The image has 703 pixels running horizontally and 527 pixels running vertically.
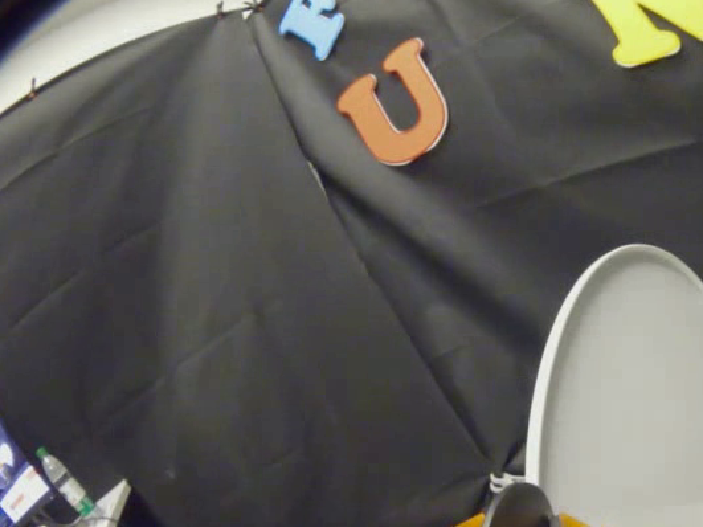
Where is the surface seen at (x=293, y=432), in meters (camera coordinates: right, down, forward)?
(-0.203, 0.535, 1.160)

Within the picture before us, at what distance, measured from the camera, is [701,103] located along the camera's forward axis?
538mm

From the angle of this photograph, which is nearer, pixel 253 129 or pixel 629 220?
pixel 629 220

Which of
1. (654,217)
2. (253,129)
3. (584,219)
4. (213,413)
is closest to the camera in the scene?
(654,217)

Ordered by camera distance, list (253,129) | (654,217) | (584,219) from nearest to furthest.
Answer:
(654,217), (584,219), (253,129)

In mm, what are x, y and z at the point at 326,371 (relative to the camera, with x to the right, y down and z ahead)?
(-84, 349, 1221)

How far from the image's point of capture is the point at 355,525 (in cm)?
110.9

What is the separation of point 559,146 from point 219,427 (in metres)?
1.19

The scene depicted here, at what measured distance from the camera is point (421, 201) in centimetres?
118.9

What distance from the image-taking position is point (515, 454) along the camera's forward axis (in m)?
1.18

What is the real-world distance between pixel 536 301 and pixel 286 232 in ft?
2.48

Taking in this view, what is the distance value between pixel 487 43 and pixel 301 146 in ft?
2.34

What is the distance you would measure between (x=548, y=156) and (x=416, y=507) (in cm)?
122.8

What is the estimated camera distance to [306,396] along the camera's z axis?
46.97 inches

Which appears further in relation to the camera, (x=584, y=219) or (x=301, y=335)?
(x=301, y=335)

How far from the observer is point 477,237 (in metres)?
1.09

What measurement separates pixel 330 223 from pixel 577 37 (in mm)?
888

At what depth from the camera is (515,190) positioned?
3.098 feet

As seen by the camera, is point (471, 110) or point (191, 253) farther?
point (191, 253)

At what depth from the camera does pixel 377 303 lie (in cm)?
129.7

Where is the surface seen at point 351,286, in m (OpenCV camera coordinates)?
(0.000, 0.078, 1.294)

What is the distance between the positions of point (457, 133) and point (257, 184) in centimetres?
61.0

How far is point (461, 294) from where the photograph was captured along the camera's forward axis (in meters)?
1.22
